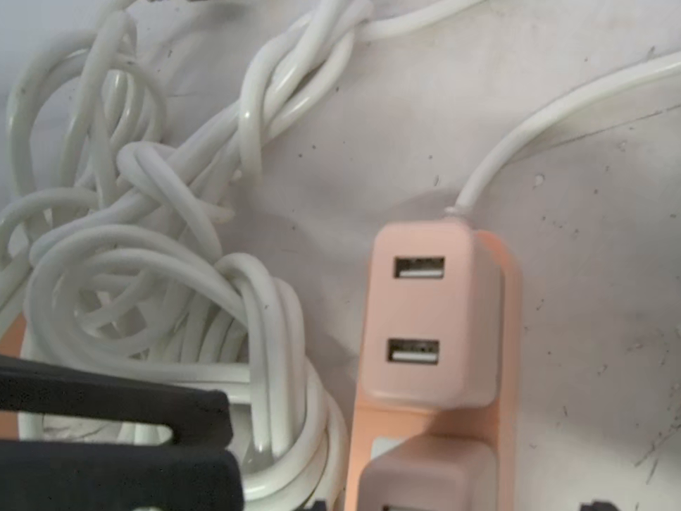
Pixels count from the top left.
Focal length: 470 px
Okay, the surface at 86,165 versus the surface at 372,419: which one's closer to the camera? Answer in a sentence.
The nearer to the camera, of the surface at 86,165 and the surface at 372,419, is the surface at 372,419.
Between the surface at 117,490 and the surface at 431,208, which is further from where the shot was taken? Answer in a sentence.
As for the surface at 431,208 and the surface at 117,490, the farther away is the surface at 431,208.
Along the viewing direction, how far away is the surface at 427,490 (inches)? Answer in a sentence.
Relative to the camera, the surface at 427,490 sits at a depth of 4.1 in.
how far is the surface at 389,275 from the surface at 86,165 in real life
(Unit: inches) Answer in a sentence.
A string stretched from the surface at 86,165 to the surface at 389,275 would measure 6.9 in.
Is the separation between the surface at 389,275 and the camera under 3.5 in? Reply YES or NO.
NO
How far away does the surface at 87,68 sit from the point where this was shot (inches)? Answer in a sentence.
The surface at 87,68 sits 8.8 in from the camera.
